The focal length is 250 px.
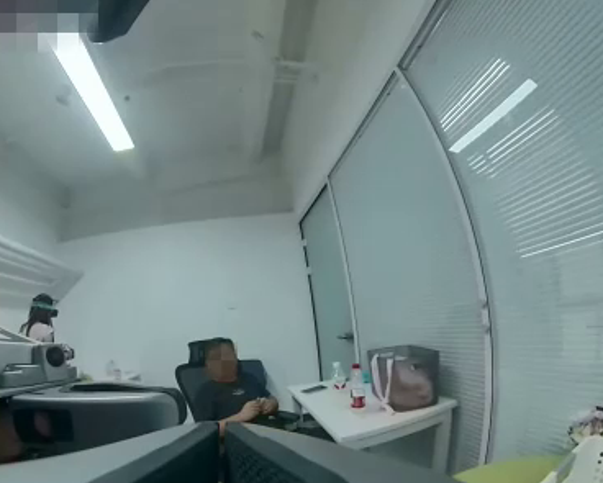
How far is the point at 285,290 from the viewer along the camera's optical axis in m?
2.814

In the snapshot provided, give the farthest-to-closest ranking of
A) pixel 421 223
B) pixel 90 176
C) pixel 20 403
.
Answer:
1. pixel 90 176
2. pixel 421 223
3. pixel 20 403

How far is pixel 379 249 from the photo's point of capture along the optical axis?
1676mm

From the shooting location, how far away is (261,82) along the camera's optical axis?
7.711 ft

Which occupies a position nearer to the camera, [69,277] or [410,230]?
[410,230]

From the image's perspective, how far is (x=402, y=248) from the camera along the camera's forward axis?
147.2cm

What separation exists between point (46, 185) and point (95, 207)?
726mm

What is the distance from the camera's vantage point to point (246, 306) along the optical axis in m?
2.615

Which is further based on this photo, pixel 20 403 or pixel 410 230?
pixel 410 230

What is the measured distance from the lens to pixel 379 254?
5.490ft

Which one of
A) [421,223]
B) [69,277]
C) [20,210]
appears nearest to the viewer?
[421,223]

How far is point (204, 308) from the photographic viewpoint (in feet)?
8.105

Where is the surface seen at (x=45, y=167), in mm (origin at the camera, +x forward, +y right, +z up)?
(2045, -3017, 1152)

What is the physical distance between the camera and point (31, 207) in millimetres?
1814

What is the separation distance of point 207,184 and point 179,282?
1.346 metres

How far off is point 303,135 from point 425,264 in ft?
6.482

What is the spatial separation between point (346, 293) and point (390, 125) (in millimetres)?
1265

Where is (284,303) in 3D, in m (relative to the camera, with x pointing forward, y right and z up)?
(2.752, -0.176, -0.693)

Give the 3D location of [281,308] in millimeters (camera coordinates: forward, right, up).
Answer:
(2720, -210, -744)

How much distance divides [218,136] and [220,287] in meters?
1.900

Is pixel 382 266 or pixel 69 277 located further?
pixel 69 277

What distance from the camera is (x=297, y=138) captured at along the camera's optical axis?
9.563 feet

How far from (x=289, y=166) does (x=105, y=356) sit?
3.221 meters
